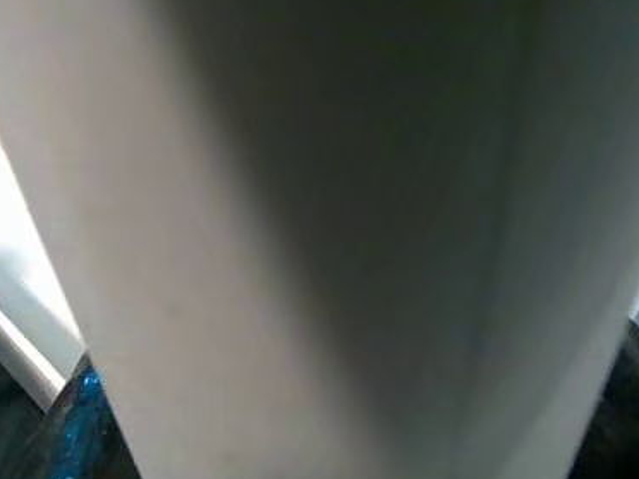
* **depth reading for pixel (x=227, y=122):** 44 millimeters.
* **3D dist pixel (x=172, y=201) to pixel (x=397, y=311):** 18 millimeters.
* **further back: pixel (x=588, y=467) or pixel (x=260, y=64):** Pixel (x=588, y=467).
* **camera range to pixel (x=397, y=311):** 52 millimeters.
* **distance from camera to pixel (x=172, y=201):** 48 millimeters.
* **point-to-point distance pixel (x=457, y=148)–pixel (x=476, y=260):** 9 millimeters.
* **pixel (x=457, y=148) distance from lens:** 46 millimeters.
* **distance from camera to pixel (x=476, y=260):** 51 millimeters.
